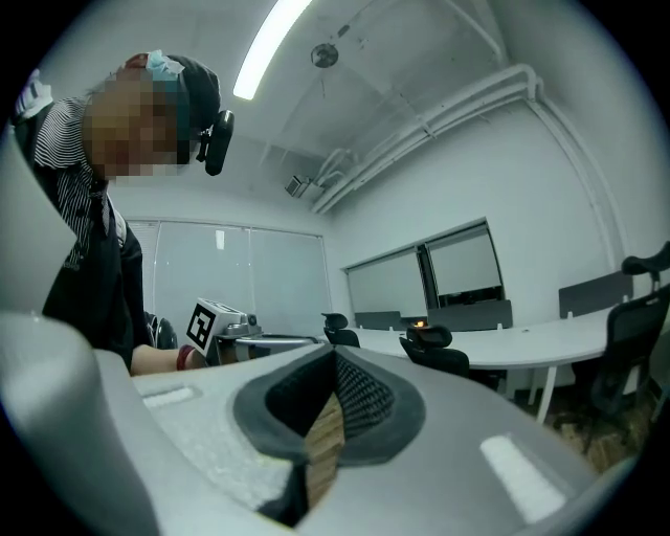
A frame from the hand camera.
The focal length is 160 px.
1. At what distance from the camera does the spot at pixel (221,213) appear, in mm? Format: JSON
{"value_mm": 1825}
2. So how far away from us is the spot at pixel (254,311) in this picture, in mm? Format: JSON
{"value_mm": 1834}
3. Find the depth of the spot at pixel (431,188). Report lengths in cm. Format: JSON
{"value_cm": 155.1}
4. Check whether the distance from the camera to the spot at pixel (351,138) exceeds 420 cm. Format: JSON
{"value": false}
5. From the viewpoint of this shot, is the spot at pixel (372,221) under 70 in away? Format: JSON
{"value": false}
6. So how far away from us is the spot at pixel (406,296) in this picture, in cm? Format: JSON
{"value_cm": 196.8}
